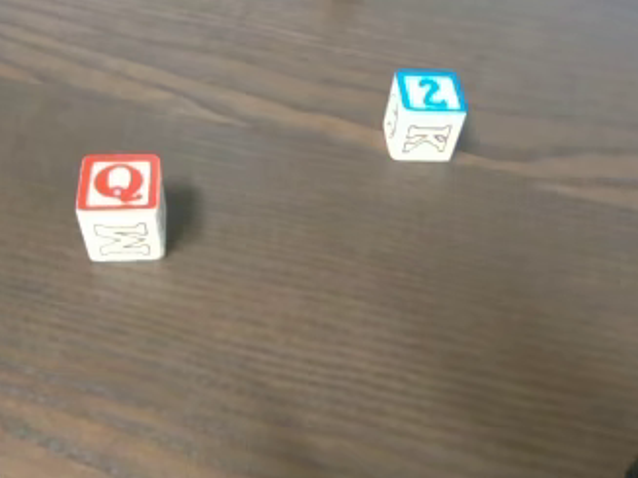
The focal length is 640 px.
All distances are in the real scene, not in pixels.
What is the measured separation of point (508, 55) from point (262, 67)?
0.144m

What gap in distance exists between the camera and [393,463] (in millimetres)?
213

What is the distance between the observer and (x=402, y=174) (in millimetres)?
304

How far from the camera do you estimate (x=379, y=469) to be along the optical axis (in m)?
0.211

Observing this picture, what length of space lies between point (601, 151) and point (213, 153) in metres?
0.197

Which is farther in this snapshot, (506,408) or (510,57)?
(510,57)

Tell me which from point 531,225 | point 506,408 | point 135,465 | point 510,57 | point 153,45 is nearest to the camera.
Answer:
point 135,465

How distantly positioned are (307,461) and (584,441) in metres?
0.101

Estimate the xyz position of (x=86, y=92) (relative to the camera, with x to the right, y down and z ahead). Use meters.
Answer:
(-0.117, -0.073, 0.319)

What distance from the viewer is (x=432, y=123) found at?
291mm

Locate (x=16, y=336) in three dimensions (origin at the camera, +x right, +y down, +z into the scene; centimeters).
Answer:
(-11.2, 3.6, 22.9)

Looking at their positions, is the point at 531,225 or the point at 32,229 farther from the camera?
the point at 531,225

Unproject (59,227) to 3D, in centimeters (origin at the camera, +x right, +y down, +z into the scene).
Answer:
(-10.9, -0.5, 26.3)

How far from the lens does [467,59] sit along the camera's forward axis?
37.0 centimetres

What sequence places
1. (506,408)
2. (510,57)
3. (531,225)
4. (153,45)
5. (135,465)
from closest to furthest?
(135,465) → (506,408) → (531,225) → (153,45) → (510,57)

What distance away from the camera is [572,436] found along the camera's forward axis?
226 millimetres

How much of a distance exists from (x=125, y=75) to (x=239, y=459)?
8.41 inches

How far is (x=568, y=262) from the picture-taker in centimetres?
27.9

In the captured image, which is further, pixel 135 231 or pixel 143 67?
pixel 143 67

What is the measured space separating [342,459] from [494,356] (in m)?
0.074

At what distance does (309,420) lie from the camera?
0.720 feet

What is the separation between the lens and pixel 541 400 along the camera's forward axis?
234 millimetres

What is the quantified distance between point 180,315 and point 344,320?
6.4 centimetres
